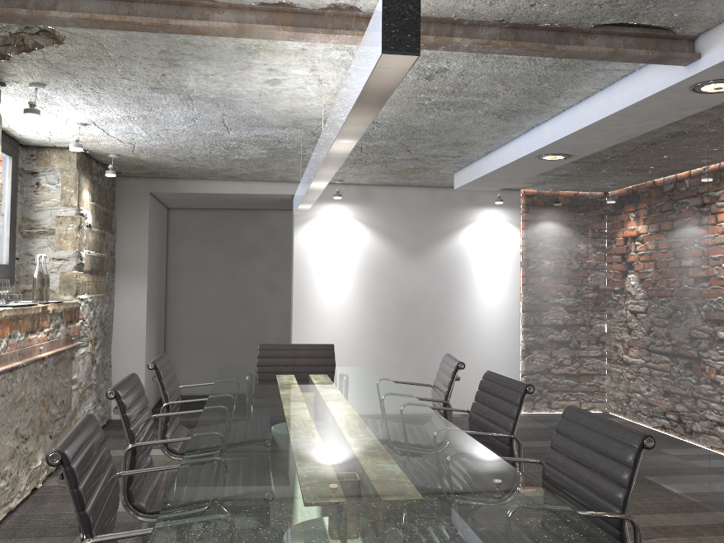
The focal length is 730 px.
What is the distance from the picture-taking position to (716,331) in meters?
4.02

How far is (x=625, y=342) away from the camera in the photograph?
5.01 metres

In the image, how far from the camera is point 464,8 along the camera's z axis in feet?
8.09

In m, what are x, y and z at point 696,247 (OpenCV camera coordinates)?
(1.93, -0.14, 4.21)

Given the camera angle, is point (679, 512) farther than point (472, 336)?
No

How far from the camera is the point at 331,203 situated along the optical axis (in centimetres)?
677

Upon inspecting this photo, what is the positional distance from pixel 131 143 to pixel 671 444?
13.1ft

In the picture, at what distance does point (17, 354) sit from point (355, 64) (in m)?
2.89

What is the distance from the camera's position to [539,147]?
4223 millimetres

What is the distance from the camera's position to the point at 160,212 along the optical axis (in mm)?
7311

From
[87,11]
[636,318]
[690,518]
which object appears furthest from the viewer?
[636,318]

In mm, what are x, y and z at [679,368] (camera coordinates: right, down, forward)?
(1899, 581, 4362)

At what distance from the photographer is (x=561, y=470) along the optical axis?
2174 mm

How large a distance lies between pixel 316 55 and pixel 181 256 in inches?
207

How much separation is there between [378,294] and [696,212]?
3.21m

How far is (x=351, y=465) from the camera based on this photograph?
2.03 m

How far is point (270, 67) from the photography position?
10.5 feet

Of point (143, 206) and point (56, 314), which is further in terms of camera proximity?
point (143, 206)

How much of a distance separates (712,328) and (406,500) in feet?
9.85

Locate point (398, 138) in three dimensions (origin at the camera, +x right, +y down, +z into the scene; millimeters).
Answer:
(236, -854, 4683)

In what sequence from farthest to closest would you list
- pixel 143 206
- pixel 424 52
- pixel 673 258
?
pixel 143 206 → pixel 673 258 → pixel 424 52

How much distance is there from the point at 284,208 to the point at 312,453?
6028mm

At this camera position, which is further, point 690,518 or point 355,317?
point 355,317
